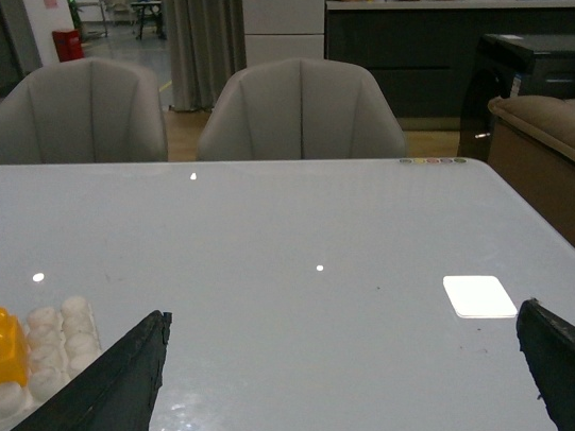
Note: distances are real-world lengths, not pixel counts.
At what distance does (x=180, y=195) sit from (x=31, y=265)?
0.884ft

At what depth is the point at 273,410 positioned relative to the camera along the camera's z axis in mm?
376

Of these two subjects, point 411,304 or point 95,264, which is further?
point 95,264

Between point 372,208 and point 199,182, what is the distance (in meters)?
0.338

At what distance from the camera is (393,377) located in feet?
1.334

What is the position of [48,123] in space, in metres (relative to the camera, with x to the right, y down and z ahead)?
(-0.554, -0.213, 0.980)

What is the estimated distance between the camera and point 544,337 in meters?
0.088

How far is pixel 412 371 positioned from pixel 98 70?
93.1 centimetres

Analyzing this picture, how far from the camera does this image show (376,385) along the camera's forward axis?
0.398 metres

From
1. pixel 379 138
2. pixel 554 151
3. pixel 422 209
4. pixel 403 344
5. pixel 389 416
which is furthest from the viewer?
pixel 554 151

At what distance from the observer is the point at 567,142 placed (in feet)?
4.102

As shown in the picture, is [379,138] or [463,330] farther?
[379,138]

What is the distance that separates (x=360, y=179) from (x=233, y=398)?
0.528 m

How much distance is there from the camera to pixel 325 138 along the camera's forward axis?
0.956m

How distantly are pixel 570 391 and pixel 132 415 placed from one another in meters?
0.086

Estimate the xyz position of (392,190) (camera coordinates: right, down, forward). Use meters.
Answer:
(0.192, -0.045, 0.773)

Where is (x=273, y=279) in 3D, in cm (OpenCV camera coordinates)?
(-1.8, 8.3, 54.5)

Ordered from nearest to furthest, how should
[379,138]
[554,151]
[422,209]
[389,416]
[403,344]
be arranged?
[389,416]
[403,344]
[422,209]
[379,138]
[554,151]

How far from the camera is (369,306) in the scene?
49.8 centimetres

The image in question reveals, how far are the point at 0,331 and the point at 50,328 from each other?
0.178 ft

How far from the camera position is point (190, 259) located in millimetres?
590

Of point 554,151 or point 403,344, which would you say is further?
point 554,151

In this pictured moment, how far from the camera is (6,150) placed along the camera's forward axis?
0.962 metres
